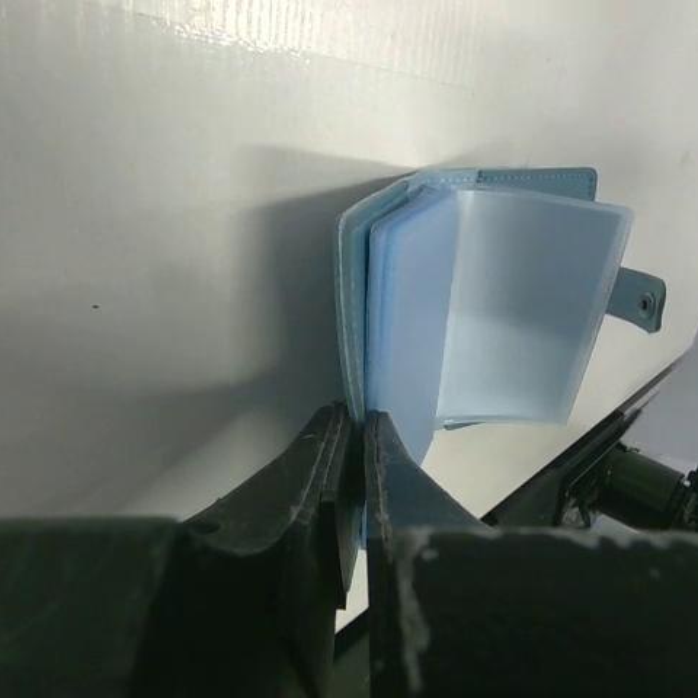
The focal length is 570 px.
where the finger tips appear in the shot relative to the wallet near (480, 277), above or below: below
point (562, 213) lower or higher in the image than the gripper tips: higher
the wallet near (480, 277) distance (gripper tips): 5.9 centimetres
